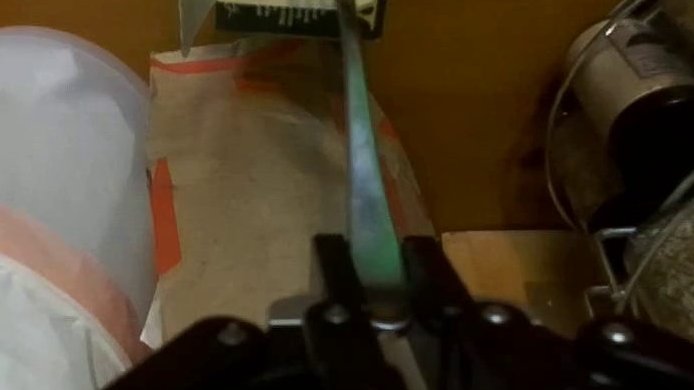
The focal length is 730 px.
distance camera pixel column 658, row 254
Use m. Digits only.
0.264
Tell me the distance from the camera to pixel column 147, row 320. Use m. Digits only.
0.283
Figure out the depth difference between pixel column 535, row 124 and the closer pixel column 177, row 193
Use m. Digits only.
0.149
Find the real distance, not the image one, between pixel column 147, row 320 and pixel column 658, row 254. Use m. Digits only.
0.186
Depth reading at pixel column 221, row 238 in m? Digits only.
0.248
Checking: how far is pixel column 517, row 266 from my camera right now in m? Digits only.
0.456
please estimate depth for pixel column 626, row 226
Use m. Digits only.
0.314
